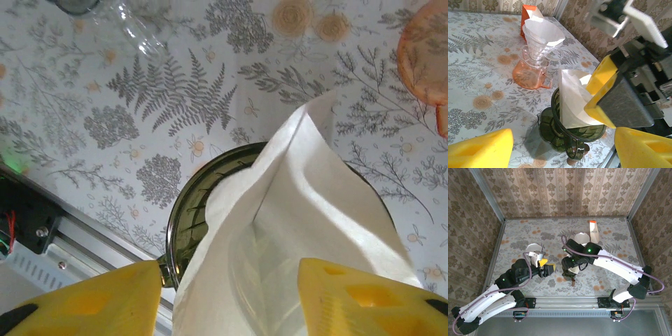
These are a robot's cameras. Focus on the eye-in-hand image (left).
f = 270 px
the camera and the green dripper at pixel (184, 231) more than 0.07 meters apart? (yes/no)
yes
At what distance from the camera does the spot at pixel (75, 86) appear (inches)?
Roughly 13.3 inches from the viewpoint.
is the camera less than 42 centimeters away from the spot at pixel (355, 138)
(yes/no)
yes
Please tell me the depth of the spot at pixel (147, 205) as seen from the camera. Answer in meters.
I'd estimate 0.327 meters.
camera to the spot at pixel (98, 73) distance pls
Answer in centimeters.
Looks like 32.9 centimeters.
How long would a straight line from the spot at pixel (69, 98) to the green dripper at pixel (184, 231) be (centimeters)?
Looks like 29.2 centimeters.
